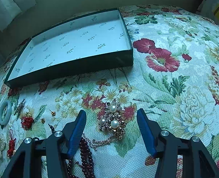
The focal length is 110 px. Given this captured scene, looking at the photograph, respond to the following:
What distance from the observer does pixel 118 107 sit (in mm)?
148

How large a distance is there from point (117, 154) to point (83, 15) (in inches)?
13.76

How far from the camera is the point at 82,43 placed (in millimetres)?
243

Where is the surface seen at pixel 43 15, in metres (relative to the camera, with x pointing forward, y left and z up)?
(0.421, 0.358, 0.388)

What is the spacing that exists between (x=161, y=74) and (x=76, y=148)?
6.07 inches

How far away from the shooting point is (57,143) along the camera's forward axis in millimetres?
66

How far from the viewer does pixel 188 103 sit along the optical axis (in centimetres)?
12.7

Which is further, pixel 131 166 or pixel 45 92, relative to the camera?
pixel 45 92

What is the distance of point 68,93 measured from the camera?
176 millimetres

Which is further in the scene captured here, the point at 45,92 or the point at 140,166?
the point at 45,92

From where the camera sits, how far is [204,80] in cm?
13.6

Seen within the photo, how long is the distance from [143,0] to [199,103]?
0.553 meters

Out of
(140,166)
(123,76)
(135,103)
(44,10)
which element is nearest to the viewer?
(140,166)

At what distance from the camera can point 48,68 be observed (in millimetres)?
171

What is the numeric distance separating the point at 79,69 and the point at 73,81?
24 millimetres

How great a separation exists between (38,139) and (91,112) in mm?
105

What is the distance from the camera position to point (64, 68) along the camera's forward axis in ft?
0.578

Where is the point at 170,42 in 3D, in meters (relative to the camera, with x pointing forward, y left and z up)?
(0.194, -0.130, 0.098)

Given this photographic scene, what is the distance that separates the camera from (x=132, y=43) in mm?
212

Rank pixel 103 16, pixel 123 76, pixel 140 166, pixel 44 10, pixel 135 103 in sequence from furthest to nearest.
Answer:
pixel 44 10
pixel 103 16
pixel 123 76
pixel 135 103
pixel 140 166

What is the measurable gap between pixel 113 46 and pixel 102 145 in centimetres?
17.9

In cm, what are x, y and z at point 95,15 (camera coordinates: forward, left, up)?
(27.4, 4.4, 21.8)
